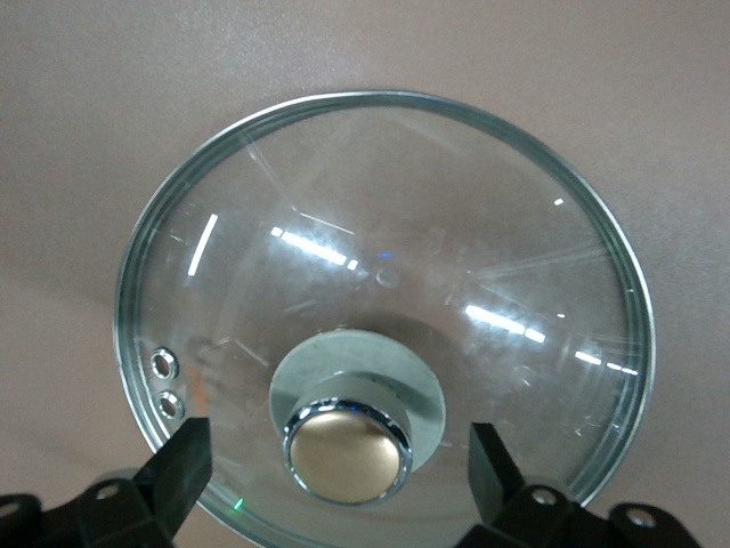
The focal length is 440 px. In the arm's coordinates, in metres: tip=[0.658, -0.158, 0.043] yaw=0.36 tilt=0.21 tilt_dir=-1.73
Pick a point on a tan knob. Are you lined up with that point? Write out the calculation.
Tan knob: at (348, 451)
Spot straight below the gripper: (340, 446)
Gap right in the image ≈ 0.005 m
Gap up in the image ≈ 0.009 m
Image right, in the arm's axes = (cos(yaw), sin(yaw)) = (cos(0.36), sin(0.36)) = (0.936, 0.352)
Image up, in the arm's axes = (-sin(yaw), cos(yaw)) = (-0.352, 0.936)
Move = gap right × image right + gap up × image up = 0.005 × (0.936, 0.352) + 0.009 × (-0.352, 0.936) = (0.002, 0.010) m
Target = tip + move = (0.658, -0.158) + (0.002, 0.010) = (0.660, -0.148) m
Distance to move = √(0.002² + 0.010²) = 0.010 m
Lined up (within 0.02 m)? 0.010 < 0.02, so yes
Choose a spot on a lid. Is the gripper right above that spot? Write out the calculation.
Lid: at (388, 252)
Spot straight below the gripper: (340, 446)
Gap right in the image ≈ 0.016 m
Gap up in the image ≈ 0.065 m
Image right, in the arm's axes = (cos(yaw), sin(yaw)) = (cos(0.36), sin(0.36)) = (0.936, 0.352)
Image up, in the arm's axes = (-sin(yaw), cos(yaw)) = (-0.352, 0.936)
Move = gap right × image right + gap up × image up = 0.016 × (0.936, 0.352) + 0.065 × (-0.352, 0.936) = (-0.008, 0.066) m
Target = tip + move = (0.658, -0.158) + (-0.008, 0.066) = (0.650, -0.092) m
Distance to move = √((-0.008)² + 0.066²) = 0.066 m
Lined up (within 0.02 m)? 0.066 ≥ 0.02, so no
